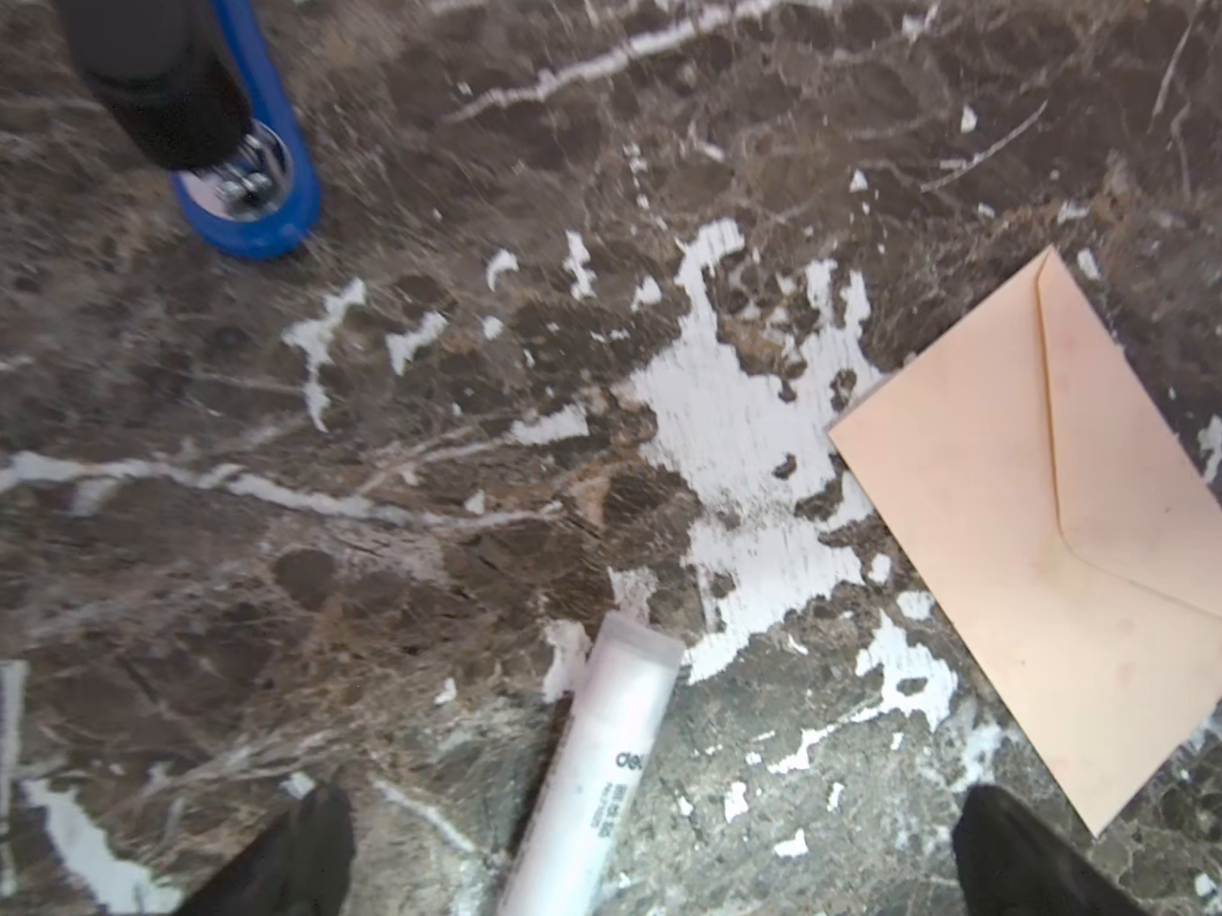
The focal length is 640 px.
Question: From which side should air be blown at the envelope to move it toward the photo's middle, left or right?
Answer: right

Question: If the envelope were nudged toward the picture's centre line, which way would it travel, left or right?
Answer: left

